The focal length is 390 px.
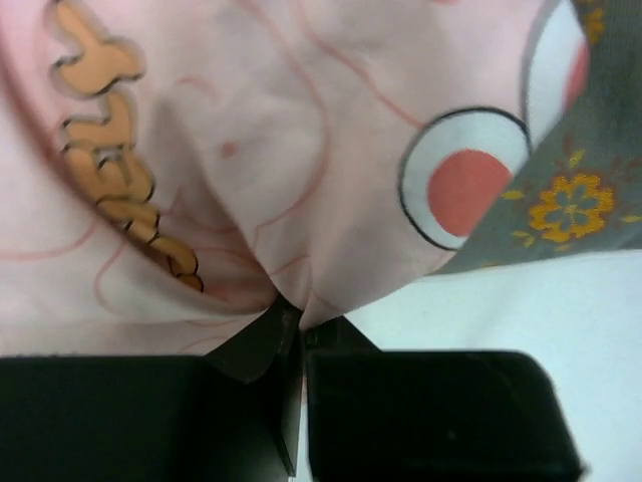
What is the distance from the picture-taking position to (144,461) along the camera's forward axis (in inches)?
1.15

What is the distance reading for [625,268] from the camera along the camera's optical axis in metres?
0.183

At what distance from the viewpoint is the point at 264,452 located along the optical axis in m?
0.066

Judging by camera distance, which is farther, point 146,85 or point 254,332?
point 146,85

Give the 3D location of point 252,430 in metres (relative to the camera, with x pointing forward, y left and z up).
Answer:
(0.058, 0.011, -0.027)

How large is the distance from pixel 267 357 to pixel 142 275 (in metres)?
0.078

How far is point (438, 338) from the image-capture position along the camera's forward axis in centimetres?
19.5

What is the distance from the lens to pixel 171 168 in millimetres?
126

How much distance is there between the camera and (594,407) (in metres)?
0.222

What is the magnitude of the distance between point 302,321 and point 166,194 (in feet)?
0.216

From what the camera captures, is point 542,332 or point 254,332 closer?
point 254,332

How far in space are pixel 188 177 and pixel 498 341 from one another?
0.545ft

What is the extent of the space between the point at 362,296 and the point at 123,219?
8.4 centimetres

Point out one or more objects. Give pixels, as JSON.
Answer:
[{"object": "pillow", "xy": [581, 191]}, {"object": "pink cloth", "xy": [282, 151]}]

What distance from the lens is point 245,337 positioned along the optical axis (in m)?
0.090

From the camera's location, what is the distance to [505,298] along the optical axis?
0.187 m

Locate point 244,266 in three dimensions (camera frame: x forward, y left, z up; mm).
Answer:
(138, 28, -7)

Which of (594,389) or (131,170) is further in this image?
(594,389)
